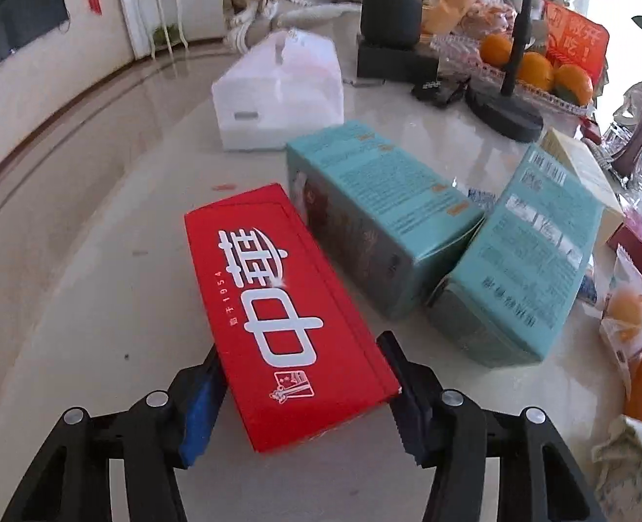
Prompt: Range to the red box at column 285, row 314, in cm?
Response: 9.2cm

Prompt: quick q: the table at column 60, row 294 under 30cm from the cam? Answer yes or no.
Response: yes

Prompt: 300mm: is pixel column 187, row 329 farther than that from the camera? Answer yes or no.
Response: no

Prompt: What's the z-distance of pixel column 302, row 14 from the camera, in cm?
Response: 91.9cm

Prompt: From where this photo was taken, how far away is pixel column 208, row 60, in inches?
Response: 79.0in

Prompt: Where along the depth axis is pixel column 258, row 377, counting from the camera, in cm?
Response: 7.9cm

